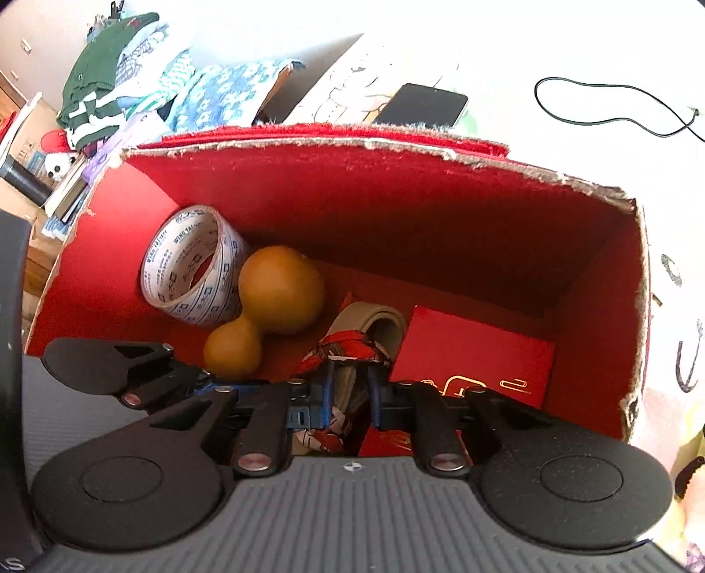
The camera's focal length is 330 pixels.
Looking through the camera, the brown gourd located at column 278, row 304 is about 7.4 inches away.
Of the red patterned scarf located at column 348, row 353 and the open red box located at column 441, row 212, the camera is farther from the red patterned scarf.
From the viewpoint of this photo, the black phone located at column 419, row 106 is 10.8 inches away.
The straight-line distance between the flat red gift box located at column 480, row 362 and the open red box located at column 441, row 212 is 2.9 inches.
